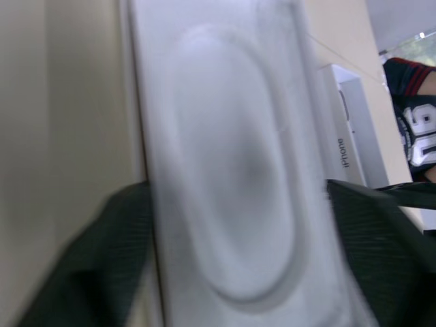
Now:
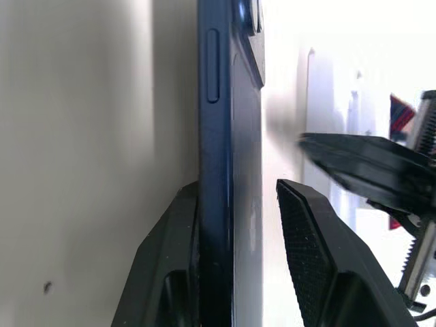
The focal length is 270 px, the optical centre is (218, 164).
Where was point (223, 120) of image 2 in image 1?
moved
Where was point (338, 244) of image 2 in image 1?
on the gripper
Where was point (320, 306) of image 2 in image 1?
on the gripper
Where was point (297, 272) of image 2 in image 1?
on the gripper
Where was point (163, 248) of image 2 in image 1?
on the gripper
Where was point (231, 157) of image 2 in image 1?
moved
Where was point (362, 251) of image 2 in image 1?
on the gripper
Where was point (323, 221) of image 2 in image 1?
on the gripper
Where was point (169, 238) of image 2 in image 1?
on the gripper
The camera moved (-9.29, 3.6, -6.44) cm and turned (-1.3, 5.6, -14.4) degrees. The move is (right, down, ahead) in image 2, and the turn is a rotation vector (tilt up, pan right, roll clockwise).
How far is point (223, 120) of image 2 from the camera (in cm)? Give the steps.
Same point in image 1: it moved, so can't triangulate
Estimated depth: about 6.7 cm
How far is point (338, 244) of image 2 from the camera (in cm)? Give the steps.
Same point in image 1: it moves with the camera, so can't triangulate
Estimated depth: about 6.3 cm
